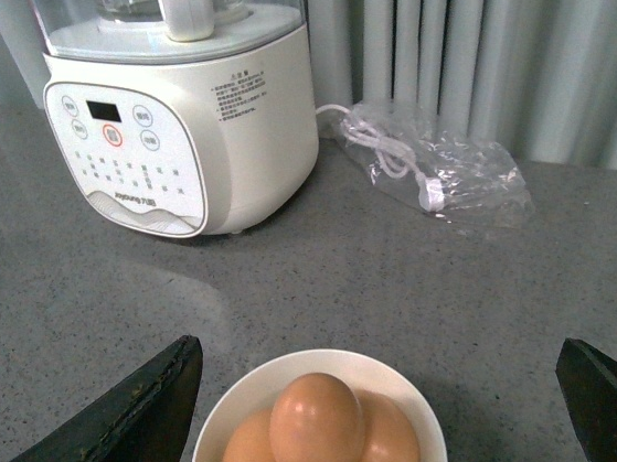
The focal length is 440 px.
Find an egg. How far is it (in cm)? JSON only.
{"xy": [316, 418], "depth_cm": 18.3}
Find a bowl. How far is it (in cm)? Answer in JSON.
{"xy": [259, 387], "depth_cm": 24.1}
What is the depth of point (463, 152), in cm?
43.5
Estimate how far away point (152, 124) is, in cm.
32.5
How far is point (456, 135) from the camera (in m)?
0.469
